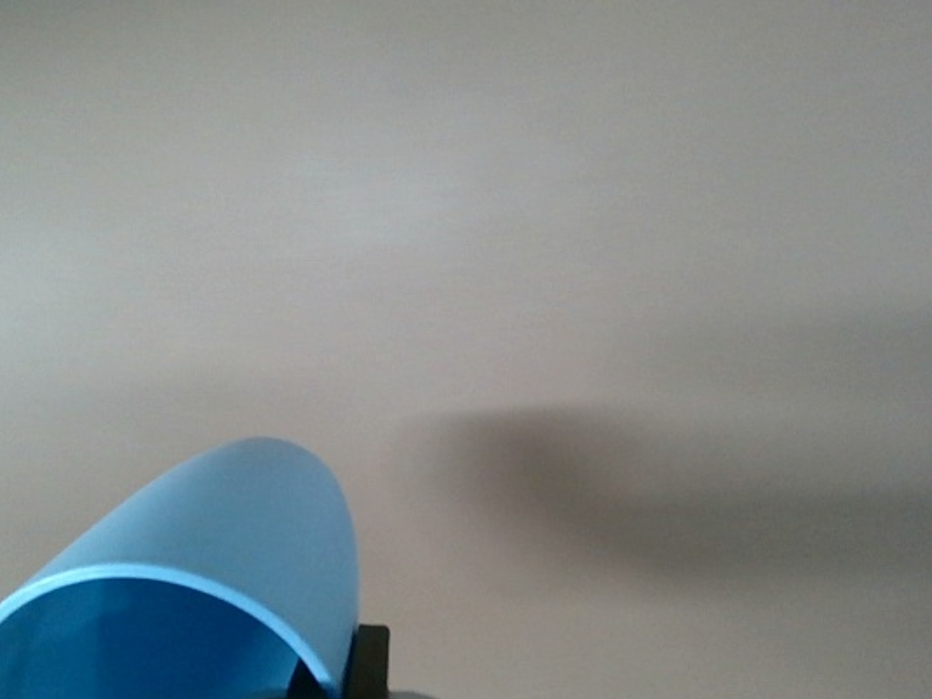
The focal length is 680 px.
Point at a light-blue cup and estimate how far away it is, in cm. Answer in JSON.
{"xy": [185, 609], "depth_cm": 20.3}
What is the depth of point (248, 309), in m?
0.370
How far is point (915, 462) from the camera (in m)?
0.275
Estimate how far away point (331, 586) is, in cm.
15.0
